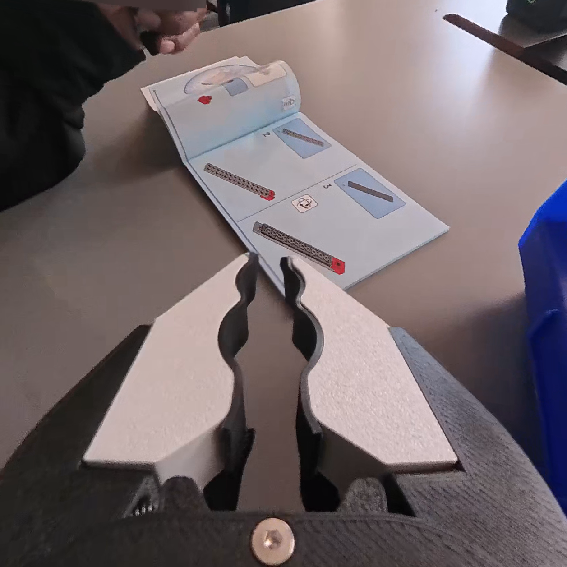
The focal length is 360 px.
pixel (384, 336) distance from pixel (27, 99) (centimetres) = 35.6
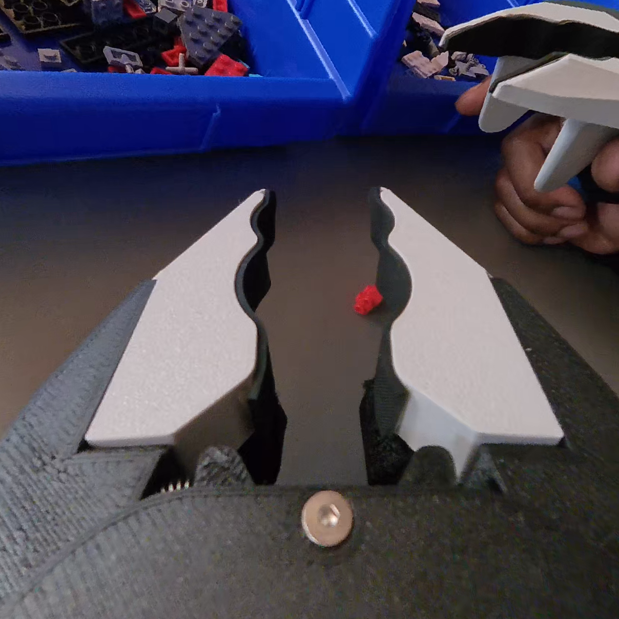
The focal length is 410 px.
pixel (492, 411) distance from the blue bin @ (100, 115) (centimetres) = 13.9
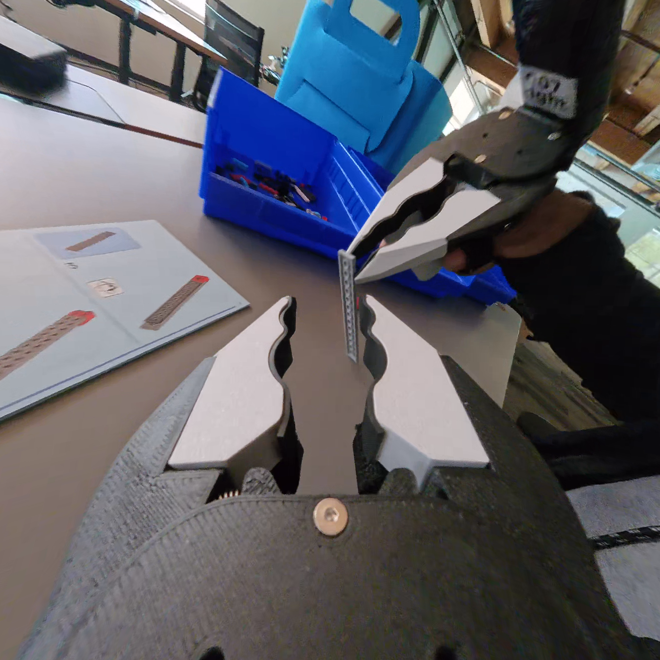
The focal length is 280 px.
the plate @ (349, 314) distance from the open instruction booklet @ (89, 303) (centimetres) = 17.6
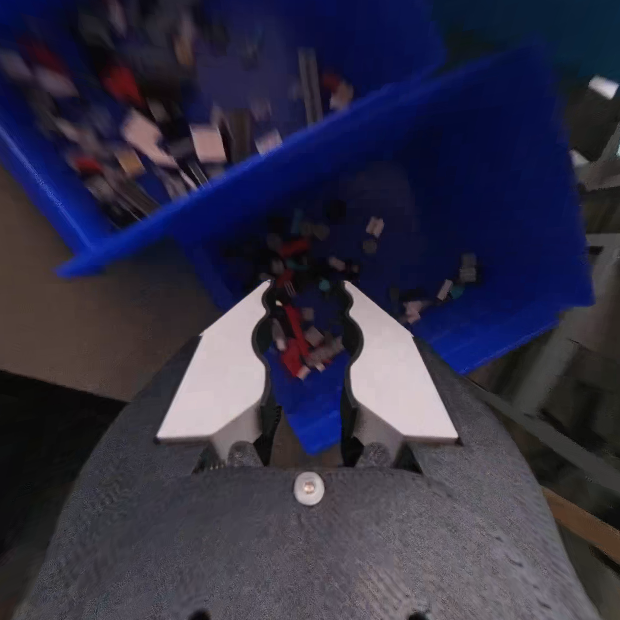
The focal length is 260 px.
the smaller blue bin @ (503, 201) distance from pixel (467, 89) (centimetres) = 10.4
